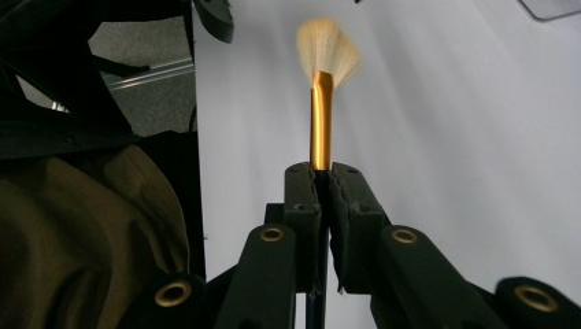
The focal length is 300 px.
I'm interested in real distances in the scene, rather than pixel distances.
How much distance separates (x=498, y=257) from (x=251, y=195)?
161 millimetres

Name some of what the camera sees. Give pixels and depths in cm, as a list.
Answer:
- dark sleeve (82, 232): 27.8 cm
- gold ferrule (319, 117): 8.8 cm

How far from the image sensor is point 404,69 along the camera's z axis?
246mm

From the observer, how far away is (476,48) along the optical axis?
245 millimetres

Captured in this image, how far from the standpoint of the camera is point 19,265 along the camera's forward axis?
0.788ft

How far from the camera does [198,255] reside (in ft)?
0.985

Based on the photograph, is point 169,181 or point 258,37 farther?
point 169,181

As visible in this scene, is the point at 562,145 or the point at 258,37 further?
the point at 258,37

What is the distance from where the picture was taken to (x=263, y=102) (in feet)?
0.829

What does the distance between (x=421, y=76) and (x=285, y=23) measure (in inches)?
5.42

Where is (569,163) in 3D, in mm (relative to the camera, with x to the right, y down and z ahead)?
(183, -1, 194)

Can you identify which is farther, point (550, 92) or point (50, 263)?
point (50, 263)

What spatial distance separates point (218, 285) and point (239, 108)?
208 mm

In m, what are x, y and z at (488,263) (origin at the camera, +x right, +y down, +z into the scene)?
(0.119, 0.058, 0.176)

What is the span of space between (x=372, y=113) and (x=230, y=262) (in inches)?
5.98

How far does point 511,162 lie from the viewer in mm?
200

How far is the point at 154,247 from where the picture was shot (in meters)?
0.298

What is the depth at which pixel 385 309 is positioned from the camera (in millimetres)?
65
